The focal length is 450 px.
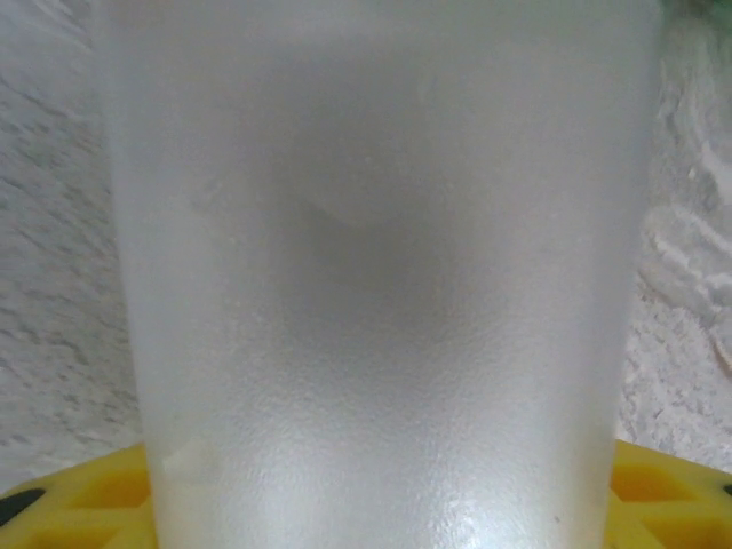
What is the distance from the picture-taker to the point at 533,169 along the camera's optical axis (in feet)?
0.17

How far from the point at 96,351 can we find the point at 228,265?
0.07 meters

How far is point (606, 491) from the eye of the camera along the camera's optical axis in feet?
0.20

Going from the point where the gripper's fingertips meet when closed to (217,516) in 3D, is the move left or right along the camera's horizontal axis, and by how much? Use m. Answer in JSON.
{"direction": "left", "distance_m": 0.020}

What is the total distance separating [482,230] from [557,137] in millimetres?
14

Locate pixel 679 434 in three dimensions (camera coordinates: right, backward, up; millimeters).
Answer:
(90, -130, -47)

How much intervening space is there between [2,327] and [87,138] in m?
0.04

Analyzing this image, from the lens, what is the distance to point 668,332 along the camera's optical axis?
0.12 m

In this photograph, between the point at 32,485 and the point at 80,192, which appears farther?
the point at 80,192

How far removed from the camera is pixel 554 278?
0.06 metres

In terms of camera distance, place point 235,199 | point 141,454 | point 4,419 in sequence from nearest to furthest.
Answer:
point 235,199 < point 141,454 < point 4,419

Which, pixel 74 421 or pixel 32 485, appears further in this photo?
pixel 74 421

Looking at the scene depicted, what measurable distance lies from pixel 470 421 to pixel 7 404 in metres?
0.10

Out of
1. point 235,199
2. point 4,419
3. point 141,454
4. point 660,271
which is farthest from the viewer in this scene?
point 660,271

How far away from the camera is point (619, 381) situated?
120mm

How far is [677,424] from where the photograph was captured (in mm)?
129

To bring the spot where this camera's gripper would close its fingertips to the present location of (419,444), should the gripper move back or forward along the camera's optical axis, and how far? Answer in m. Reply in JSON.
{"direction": "back", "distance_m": 0.039}

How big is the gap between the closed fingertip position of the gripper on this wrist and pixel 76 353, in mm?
67

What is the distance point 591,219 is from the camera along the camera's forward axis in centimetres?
5.5

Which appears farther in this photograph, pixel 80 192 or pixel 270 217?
pixel 80 192

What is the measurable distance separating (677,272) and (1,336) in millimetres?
162

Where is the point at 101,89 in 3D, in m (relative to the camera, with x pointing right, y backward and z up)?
(-0.053, -0.087, 0.037)

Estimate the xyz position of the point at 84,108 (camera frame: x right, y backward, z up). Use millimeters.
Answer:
(-57, -87, 33)

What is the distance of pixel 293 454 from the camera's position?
0.173 feet

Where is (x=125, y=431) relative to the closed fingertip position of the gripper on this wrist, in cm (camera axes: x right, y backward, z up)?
(-5.7, -0.7, 0.0)

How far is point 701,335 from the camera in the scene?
0.410 ft
